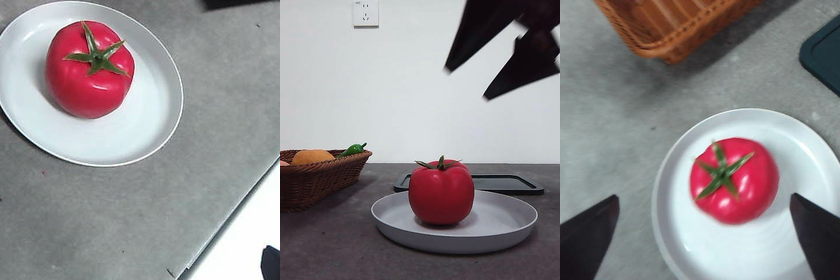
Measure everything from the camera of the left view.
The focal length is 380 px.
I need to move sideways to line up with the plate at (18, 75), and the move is 10 cm left.
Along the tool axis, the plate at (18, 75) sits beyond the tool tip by 26 cm.
